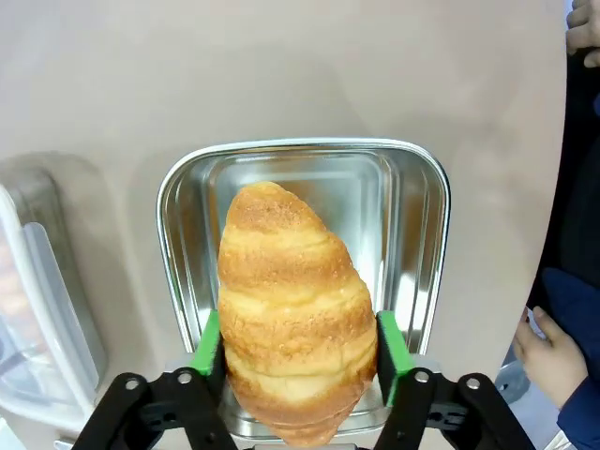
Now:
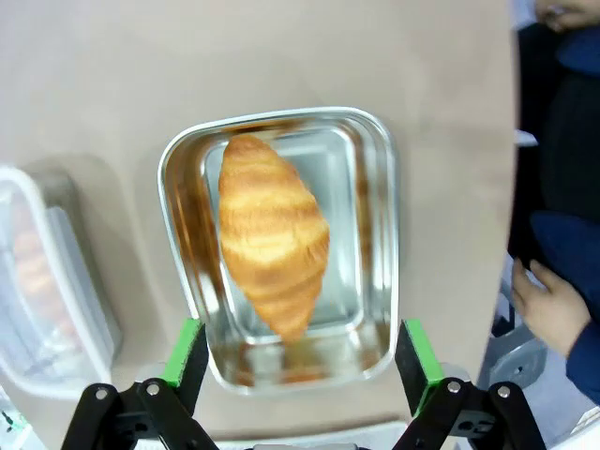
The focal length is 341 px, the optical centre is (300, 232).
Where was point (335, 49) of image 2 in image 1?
[380, 57]
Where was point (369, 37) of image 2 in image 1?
[421, 47]
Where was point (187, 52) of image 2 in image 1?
[201, 41]
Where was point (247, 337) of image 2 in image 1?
hidden
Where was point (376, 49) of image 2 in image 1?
[427, 63]
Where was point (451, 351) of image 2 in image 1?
hidden
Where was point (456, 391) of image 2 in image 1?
on the gripper
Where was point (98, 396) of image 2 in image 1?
on the gripper
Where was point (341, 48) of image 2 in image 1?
[388, 57]
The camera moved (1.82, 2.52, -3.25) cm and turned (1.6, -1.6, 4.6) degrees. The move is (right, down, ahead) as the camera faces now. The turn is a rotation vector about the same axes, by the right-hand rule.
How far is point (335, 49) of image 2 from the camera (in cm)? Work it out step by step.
Same point in image 1: (380, 57)
Lens distortion: too large to triangulate
Depth by eye ~ 20.0 cm
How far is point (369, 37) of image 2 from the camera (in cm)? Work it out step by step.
Same point in image 1: (421, 47)
Lens distortion: too large to triangulate
Depth by eye ~ 19.7 cm
